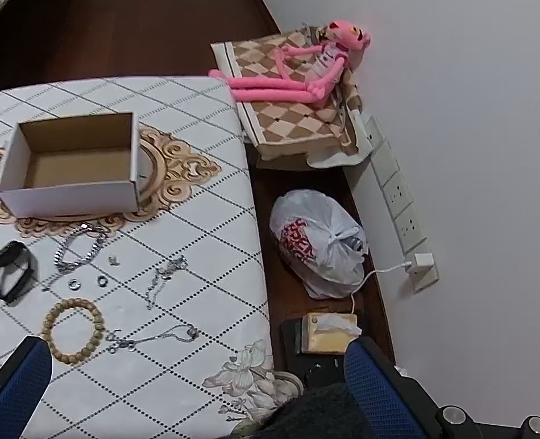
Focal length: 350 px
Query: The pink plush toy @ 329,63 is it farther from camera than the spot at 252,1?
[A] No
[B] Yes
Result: [A] No
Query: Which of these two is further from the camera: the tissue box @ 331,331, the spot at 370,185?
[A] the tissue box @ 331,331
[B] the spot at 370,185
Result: [B] the spot at 370,185
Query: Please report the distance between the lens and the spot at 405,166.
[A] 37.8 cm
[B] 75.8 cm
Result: [B] 75.8 cm
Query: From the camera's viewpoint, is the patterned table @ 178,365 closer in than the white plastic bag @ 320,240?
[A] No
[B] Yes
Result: [B] Yes
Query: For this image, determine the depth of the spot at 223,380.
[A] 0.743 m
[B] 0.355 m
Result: [B] 0.355 m
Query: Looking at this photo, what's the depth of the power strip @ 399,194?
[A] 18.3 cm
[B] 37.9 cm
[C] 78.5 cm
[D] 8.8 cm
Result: [C] 78.5 cm
